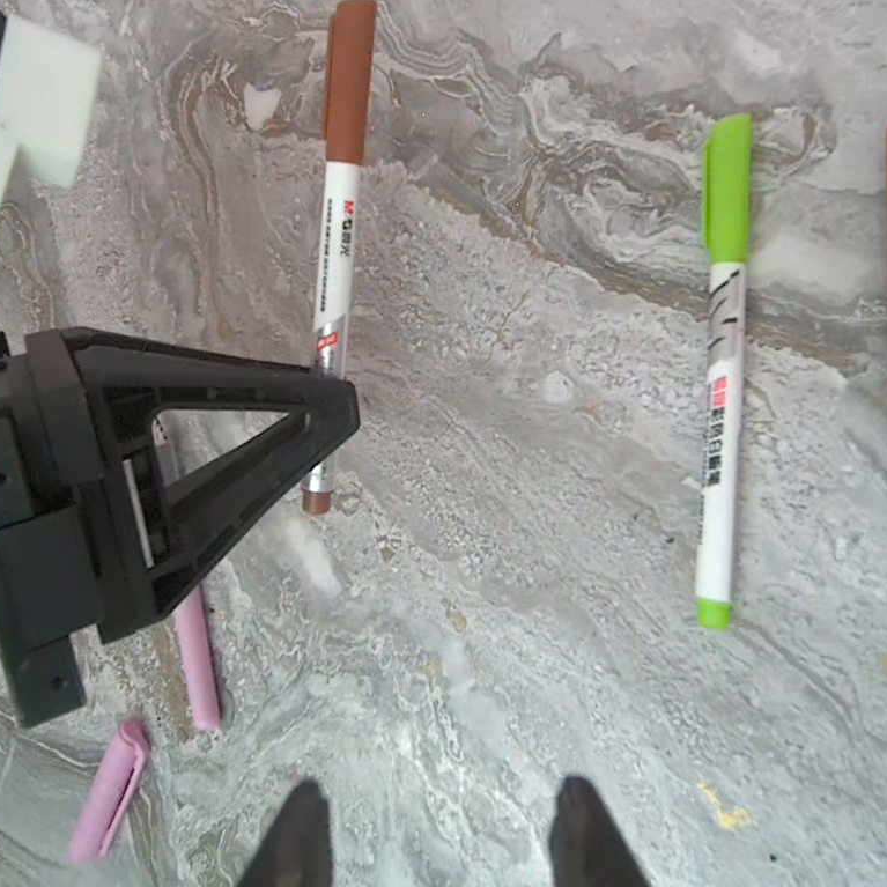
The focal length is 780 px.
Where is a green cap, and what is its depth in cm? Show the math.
Position in the image: (725, 206)
Edges: (725, 262), (728, 117)
Size in pixels = √((728 - 725)² + (262 - 117)²) = 145 px
True size ≈ 4.1 cm
Depth = focal length × true size / size in pixels = 780 × 4.1 / 145 = 22.1 cm
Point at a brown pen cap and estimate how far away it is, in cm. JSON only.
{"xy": [355, 13], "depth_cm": 22.0}
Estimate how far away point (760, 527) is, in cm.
22.9
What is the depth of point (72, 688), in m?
0.171
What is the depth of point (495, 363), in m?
0.272
